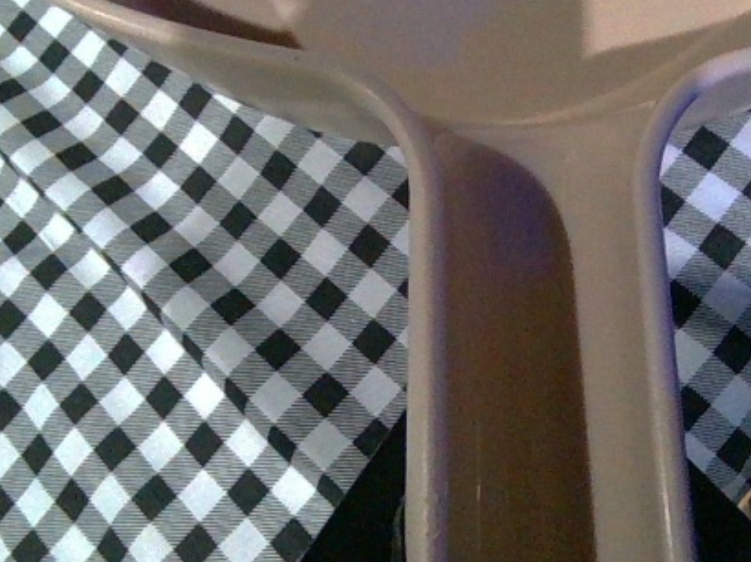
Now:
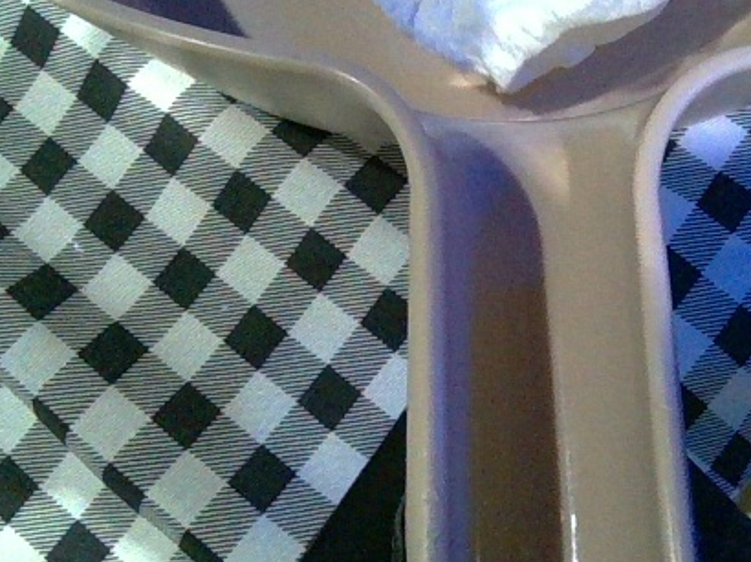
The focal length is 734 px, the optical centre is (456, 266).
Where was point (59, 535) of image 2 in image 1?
[239, 472]
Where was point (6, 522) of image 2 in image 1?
[205, 461]
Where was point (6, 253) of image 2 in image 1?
[213, 276]
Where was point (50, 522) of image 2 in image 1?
[233, 463]
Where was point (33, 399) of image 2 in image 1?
[228, 375]
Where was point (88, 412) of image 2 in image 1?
[263, 385]
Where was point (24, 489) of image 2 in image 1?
[217, 439]
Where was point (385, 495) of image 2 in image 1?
on the gripper
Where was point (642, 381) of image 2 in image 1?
on the gripper
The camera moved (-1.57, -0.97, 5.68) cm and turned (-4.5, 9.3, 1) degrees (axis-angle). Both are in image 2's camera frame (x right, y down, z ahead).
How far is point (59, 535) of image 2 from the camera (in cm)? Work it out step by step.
Same point in image 1: (239, 472)
Lens distortion: small
Without the rotation = (239, 472) rotated by (4.5, -9.3, -1) degrees = (111, 427)
Disparity in y = 427 − 535 = -108 px
Pixels from centre = 427 − 266 = 161 px
Depth = (focal length × move down − pixels from centre × move ahead) / disparity = (734 × (-0.97) − 161 × 5.68) / (-108) = (-711.98 − 914.48) / (-108) = -1626.46 / (-108) = 15.1 cm
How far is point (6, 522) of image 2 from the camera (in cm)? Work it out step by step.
Same point in image 1: (205, 461)
Lens distortion: small
Without the rotation = (205, 461) rotated by (4.5, -9.3, -1) degrees = (72, 418)
Disparity in y = 418 − 522 = -104 px
Pixels from centre = 418 − 266 = 152 px
Depth = (focal length × move down − pixels from centre × move ahead) / disparity = (734 × (-0.97) − 152 × 5.68) / (-104) = (-711.98 − 863.36) / (-104) = -1575.34 / (-104) = 15.1 cm
